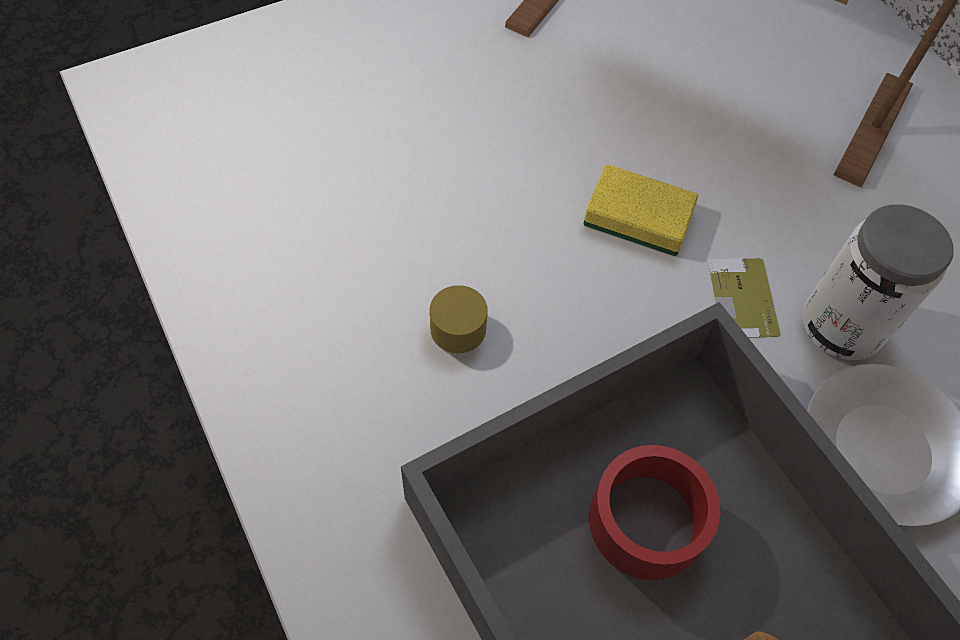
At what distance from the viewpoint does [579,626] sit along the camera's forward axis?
2.288 ft

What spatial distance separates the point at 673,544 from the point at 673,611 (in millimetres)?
53

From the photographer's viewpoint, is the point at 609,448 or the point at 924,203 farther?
the point at 924,203

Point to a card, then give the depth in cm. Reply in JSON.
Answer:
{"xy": [745, 294], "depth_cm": 85.4}

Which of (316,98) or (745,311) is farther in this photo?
(316,98)

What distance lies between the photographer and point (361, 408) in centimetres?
78.5

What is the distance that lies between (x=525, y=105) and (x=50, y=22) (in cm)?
176.4

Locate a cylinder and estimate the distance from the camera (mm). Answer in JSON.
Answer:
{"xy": [458, 319], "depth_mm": 792}

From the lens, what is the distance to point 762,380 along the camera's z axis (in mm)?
731

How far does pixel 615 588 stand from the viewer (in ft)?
2.338

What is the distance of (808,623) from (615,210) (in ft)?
1.301

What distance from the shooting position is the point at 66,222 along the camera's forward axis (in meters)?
1.947

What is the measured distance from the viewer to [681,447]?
773mm

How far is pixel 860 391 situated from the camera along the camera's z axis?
2.612 ft

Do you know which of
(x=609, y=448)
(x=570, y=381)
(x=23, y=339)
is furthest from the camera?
(x=23, y=339)

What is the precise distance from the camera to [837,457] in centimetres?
69.6

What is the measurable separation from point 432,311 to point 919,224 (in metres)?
0.405

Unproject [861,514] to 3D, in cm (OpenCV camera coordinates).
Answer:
(28.9, 14.7, 68.7)

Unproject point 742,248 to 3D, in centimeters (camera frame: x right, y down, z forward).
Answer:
(25.5, -6.9, 88.1)
